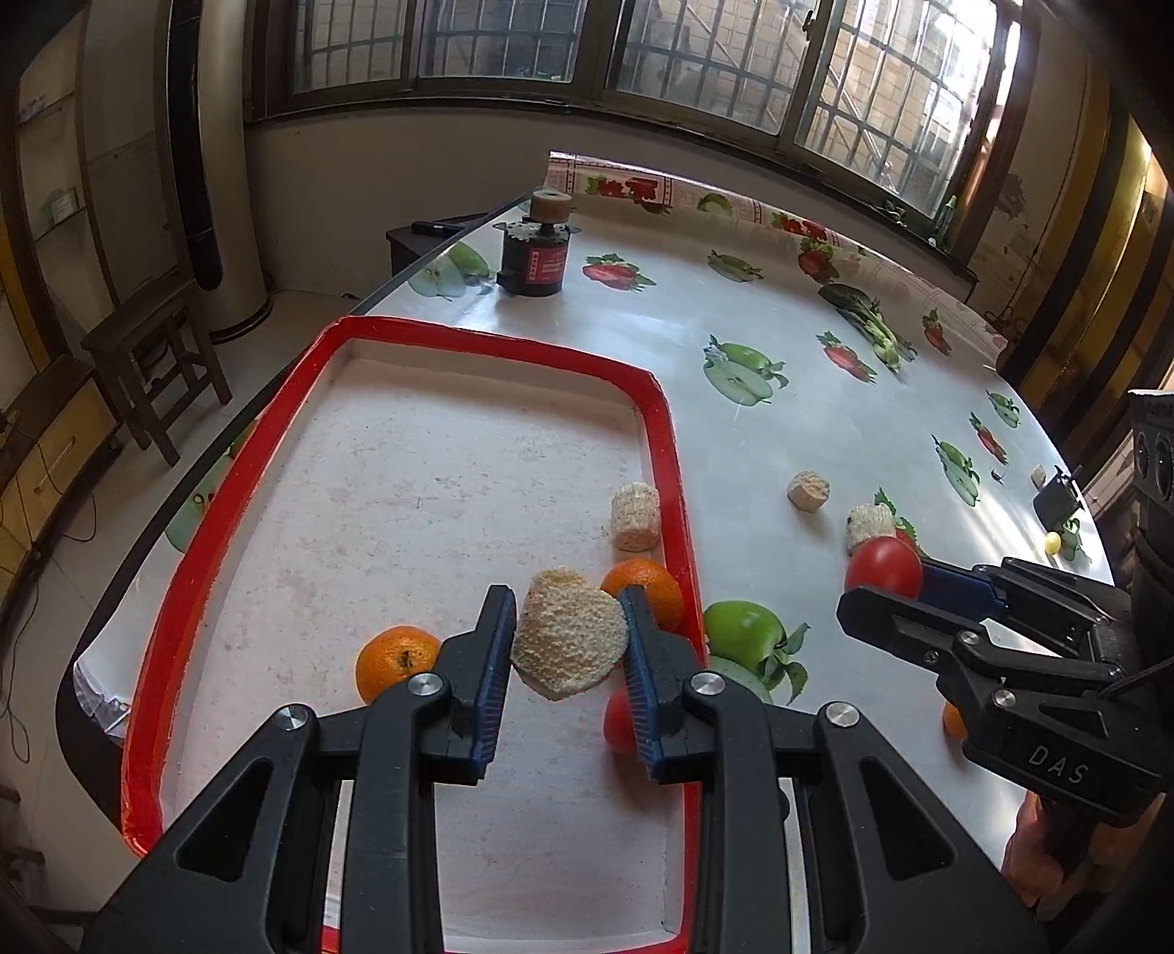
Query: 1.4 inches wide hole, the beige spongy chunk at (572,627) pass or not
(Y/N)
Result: Y.
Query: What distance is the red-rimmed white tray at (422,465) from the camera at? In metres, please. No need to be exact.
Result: It's 0.23 metres away.
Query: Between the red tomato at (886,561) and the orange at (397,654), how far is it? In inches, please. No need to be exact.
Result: 7 inches or so.
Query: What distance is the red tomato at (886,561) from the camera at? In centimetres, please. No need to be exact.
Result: Its depth is about 13 centimetres.
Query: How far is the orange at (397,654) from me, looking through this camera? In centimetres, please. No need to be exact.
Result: Maybe 13 centimetres.
